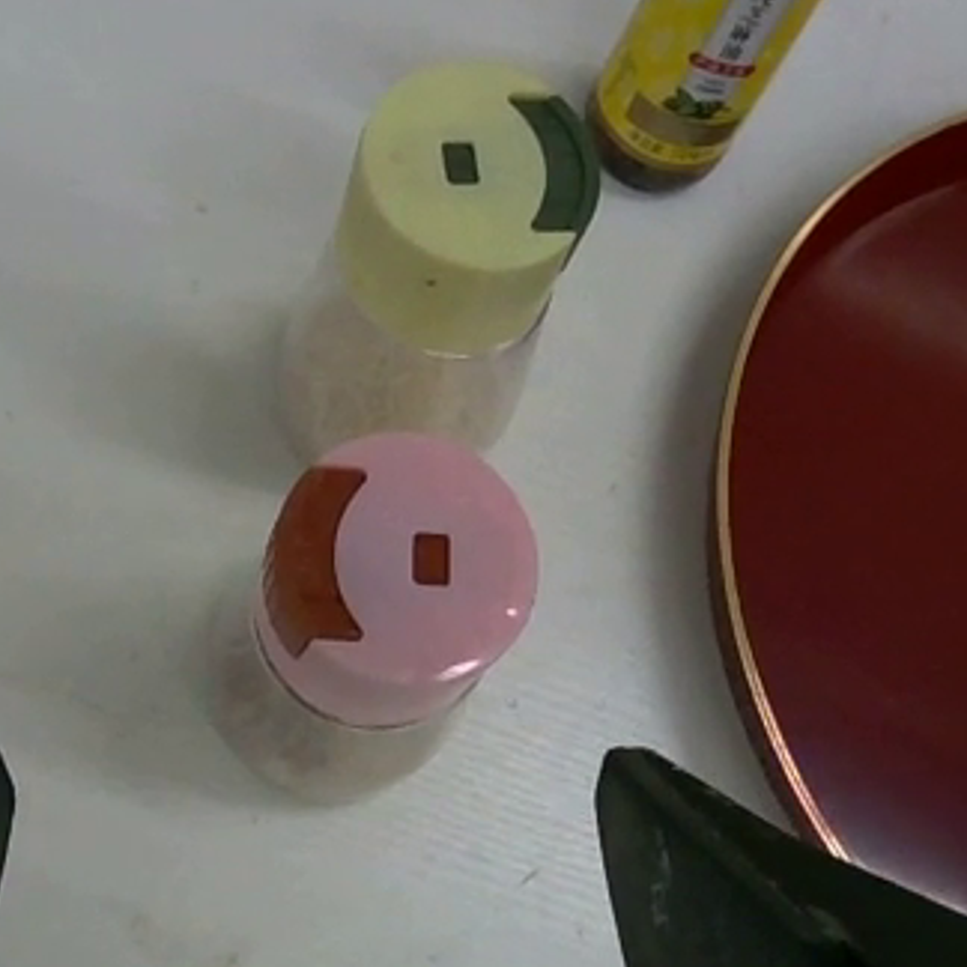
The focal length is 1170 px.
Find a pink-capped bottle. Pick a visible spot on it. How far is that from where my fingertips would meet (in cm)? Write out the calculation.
Where the fingertips would meet: at (298, 776), depth ~ 14.9 cm
Pink-capped bottle: at (395, 568), depth ~ 19.9 cm
Ahead = object depth - fingertip depth = 19.9 - 14.9 = 5.0 cm
Right of the fingertips ~ 1.5 cm
Down from the fingertips ~ -3.0 cm
Straight-line distance = sqrt(ahead**2 + right**2 + down**2) = sqrt(5.0**2 + 1.5**2 + (-3.0)**2) = 6.0 cm
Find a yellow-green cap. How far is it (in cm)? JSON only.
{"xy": [455, 189], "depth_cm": 21.9}
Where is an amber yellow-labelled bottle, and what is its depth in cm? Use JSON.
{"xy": [723, 28], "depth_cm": 29.0}
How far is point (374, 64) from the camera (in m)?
0.349
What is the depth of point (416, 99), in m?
0.223
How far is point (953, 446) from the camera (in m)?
0.340
